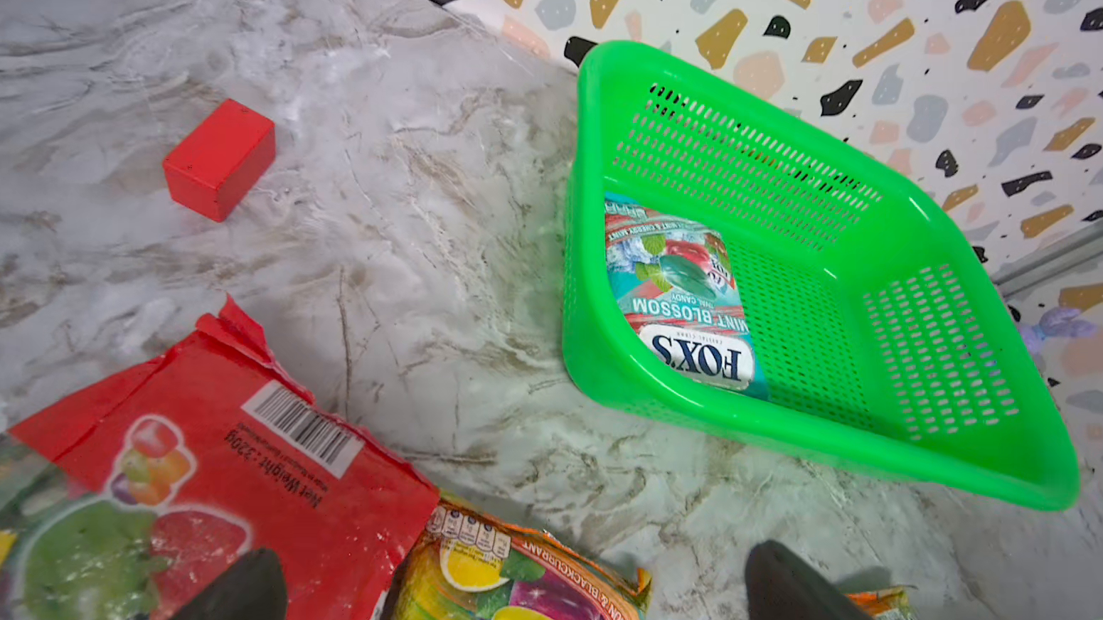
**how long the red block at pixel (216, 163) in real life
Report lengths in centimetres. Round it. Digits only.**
6

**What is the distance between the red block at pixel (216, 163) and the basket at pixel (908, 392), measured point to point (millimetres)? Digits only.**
513

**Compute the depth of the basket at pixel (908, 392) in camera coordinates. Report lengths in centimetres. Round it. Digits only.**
39

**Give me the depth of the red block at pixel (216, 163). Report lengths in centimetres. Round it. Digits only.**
25

